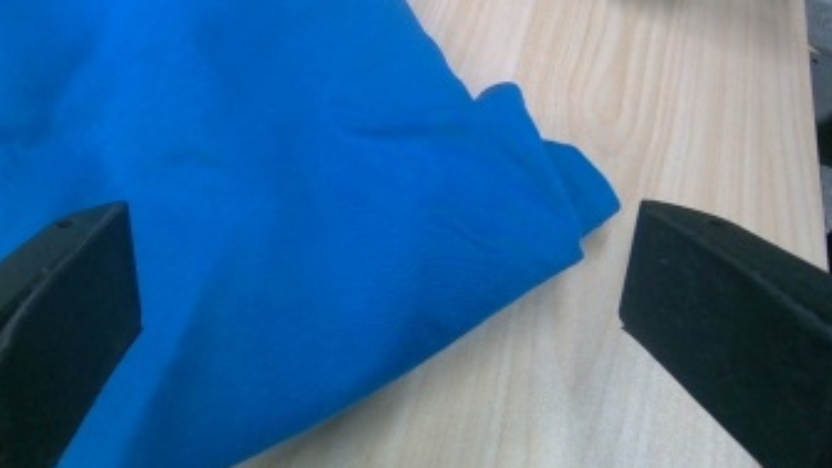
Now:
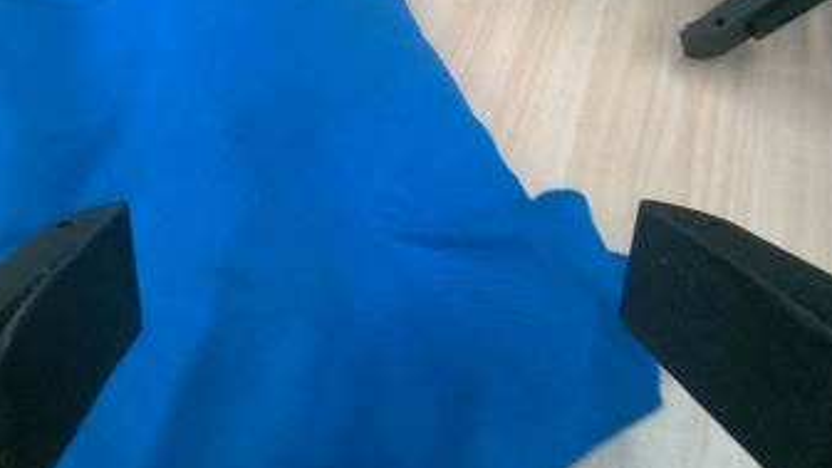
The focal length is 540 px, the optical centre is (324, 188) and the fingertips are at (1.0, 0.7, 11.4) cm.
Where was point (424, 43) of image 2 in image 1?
out of view
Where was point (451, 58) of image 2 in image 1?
out of view
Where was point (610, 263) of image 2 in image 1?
[544, 150]
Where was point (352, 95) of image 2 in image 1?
[311, 11]
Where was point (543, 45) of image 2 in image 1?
out of view
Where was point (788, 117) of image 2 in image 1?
[714, 38]
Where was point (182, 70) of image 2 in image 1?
out of view
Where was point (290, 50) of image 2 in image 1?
out of view
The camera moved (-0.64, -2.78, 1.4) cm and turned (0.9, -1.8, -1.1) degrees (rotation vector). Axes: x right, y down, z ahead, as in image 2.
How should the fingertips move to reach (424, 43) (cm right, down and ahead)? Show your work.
In image 1: out of view, so can't triangulate
Estimated depth ≈ 18.6 cm
Right of the camera = (x − centre x) × depth / focal length = (424 − 324) × 18.6 / 540 = 3.4 cm
Down from the camera = (y − centre y) × depth / focal length = (43 − 188) × 18.6 / 540 = -5.0 cm
From the fingertips = (right, down, depth) − fingertips = (3.4, -5.0, 18.6) − (1.0, 0.7, 11.4) = (2.4, -5.7, 7.2) cm
Between the fingers? no
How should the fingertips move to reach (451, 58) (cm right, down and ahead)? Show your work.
In image 1: out of view, so can't triangulate
Estimated depth ≈ 20.1 cm
Right of the camera = (x − centre x) × depth / focal length = (451 − 324) × 20.1 / 540 = 4.7 cm
Down from the camera = (y − centre y) × depth / focal length = (58 − 188) × 20.1 / 540 = -4.8 cm
From the fingertips = (right, down, depth) − fingertips = (4.7, -4.8, 20.1) − (1.0, 0.7, 11.4) = (3.7, -5.5, 8.7) cm
Between the fingers? no
